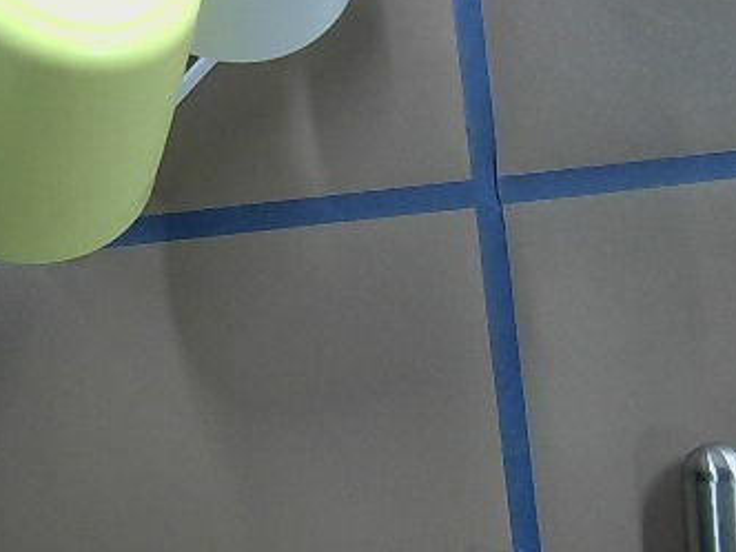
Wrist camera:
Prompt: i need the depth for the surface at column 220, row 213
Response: 36.3 cm

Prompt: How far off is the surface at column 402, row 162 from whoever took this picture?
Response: 36.7 cm

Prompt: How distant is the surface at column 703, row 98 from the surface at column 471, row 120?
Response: 8.3 cm

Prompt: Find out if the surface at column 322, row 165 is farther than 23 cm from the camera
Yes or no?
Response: yes

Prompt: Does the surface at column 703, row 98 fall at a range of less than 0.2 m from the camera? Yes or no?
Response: no

